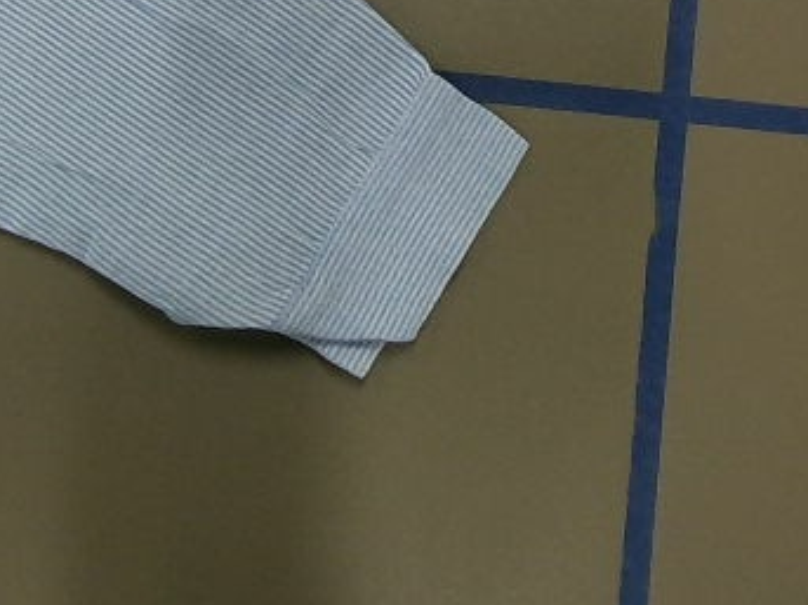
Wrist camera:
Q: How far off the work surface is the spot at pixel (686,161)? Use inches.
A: 0.0 inches
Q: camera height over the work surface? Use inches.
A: 15.2 inches
